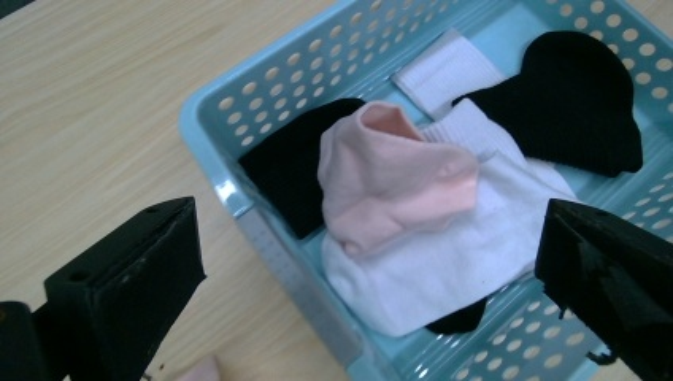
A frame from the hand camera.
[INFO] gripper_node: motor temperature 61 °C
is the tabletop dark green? No, light wood-toned
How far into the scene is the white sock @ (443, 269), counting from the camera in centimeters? 21.8 centimetres
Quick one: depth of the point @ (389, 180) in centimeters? 18.6 centimetres
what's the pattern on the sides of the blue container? Rows of small holes
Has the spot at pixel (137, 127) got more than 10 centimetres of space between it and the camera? yep
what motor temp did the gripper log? The gripper motor temperature was logged as 61 °C.
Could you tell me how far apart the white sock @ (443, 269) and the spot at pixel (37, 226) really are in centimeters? 27.7 centimetres
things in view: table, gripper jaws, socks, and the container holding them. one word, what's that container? Basket
